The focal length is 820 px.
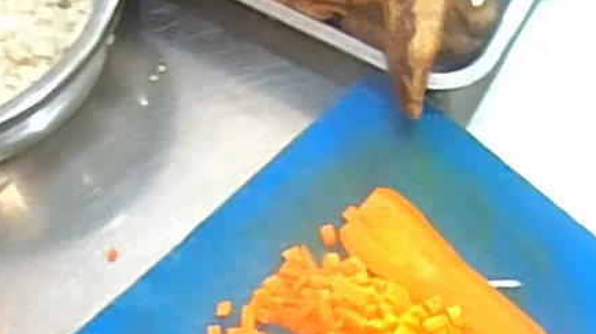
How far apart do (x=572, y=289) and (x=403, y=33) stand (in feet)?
0.633

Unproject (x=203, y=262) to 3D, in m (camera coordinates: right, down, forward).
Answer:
(-0.061, 0.061, 0.537)

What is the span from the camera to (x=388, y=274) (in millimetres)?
530

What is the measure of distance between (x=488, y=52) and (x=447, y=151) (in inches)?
2.90

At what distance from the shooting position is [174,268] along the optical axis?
536mm

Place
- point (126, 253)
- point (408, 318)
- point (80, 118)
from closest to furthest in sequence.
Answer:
point (408, 318)
point (126, 253)
point (80, 118)

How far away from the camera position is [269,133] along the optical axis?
58.6 cm

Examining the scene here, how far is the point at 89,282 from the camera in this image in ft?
1.844

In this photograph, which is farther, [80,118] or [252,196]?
[80,118]

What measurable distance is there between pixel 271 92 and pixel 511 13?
0.603 ft

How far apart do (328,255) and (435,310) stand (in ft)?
0.250

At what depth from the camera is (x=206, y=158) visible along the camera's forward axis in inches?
23.21

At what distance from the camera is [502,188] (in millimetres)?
549

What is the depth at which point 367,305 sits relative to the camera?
508mm

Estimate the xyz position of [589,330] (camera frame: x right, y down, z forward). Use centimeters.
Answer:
(17.9, 10.0, 49.8)

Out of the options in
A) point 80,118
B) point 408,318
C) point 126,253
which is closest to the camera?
point 408,318

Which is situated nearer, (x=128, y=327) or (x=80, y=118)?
(x=128, y=327)

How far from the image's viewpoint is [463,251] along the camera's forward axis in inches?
21.14

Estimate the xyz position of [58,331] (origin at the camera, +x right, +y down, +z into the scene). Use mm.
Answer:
(-155, 106, 546)

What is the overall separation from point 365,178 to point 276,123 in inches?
3.14

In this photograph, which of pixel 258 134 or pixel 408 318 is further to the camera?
pixel 258 134

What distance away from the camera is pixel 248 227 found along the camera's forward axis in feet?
1.795

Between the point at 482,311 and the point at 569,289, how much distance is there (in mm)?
56
